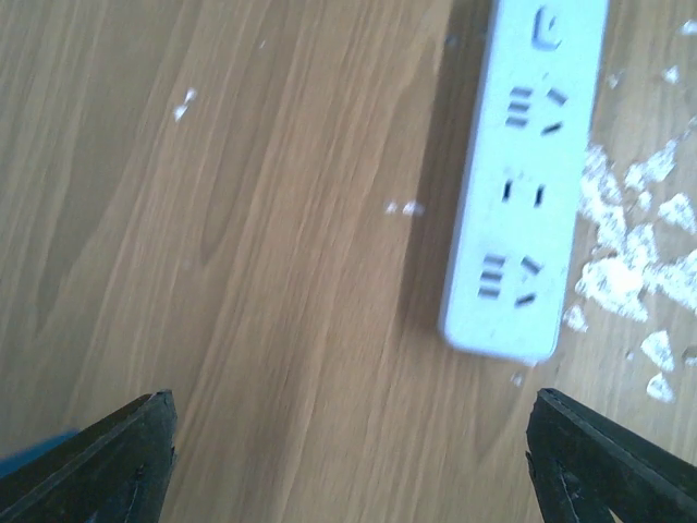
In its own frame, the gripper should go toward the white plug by 6.8 centimetres to the right and 2.8 centimetres up.
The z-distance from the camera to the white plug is 16.9 centimetres.
